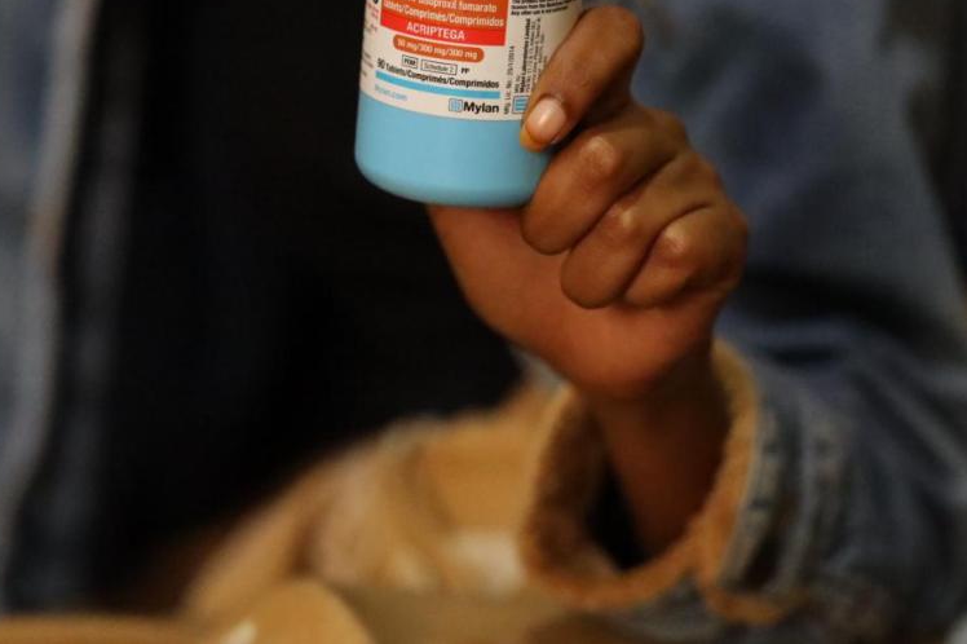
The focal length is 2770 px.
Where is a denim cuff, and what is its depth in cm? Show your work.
Location: (690, 554)
Edge pixels: (522, 550), (778, 476)
Apparent size = √((778 - 522)² + (550 - 476)²) = 266 px
Physical size ≈ 7.2 cm
Depth = focal length · physical size / apparent size = 2770 · 7.2 / 266 = 75.0 cm
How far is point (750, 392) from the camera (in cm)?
73.6
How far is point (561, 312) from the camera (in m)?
0.68
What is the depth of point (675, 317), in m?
0.68
